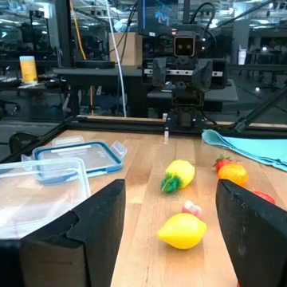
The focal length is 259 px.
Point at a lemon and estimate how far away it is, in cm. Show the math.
Position in the image: (182, 231)
Edges: (166, 221), (200, 240)
Apparent span = sqrt((200 - 166)^2 + (240 - 221)^2) = 39 px
Physical span: about 4.7 cm
Depth = focal length * physical span / apparent span = 259 * 4.7 / 39 = 31.2 cm
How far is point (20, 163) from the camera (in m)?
0.397
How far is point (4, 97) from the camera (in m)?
3.687
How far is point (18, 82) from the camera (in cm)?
207.5
